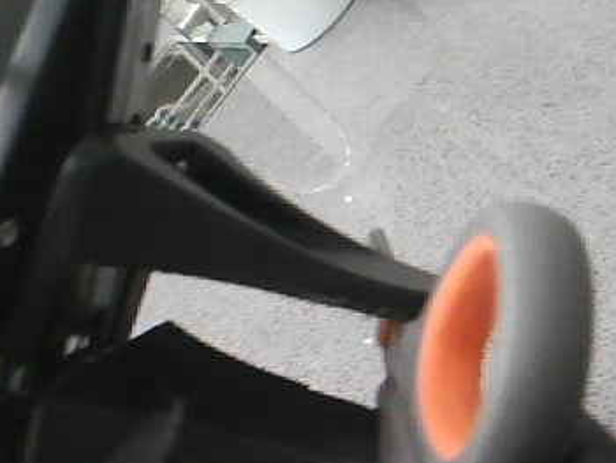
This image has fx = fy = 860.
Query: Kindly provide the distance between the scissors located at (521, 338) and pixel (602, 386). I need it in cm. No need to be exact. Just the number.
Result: 37
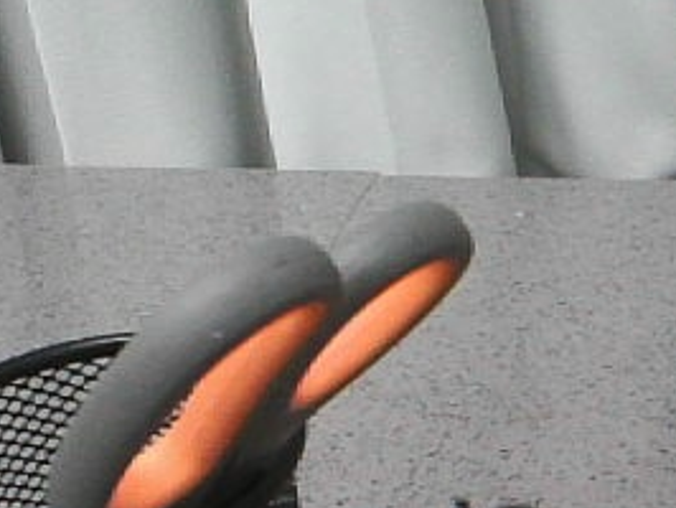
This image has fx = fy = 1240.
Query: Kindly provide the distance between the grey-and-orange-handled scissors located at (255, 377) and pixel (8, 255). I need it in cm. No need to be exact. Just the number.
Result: 41
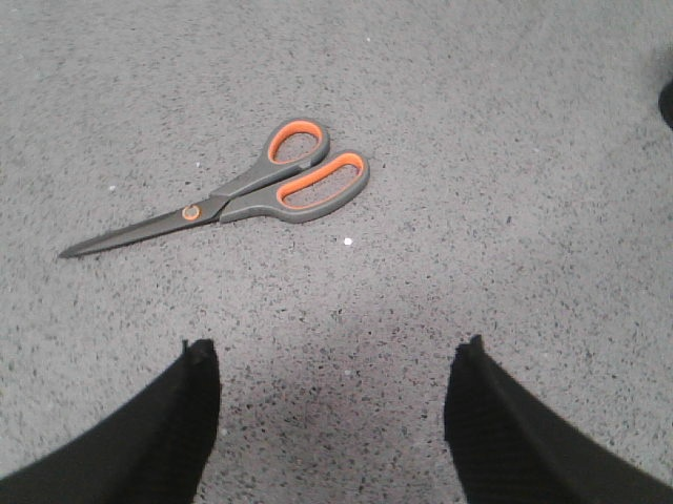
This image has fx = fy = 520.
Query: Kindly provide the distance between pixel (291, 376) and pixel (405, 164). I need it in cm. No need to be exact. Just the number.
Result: 16
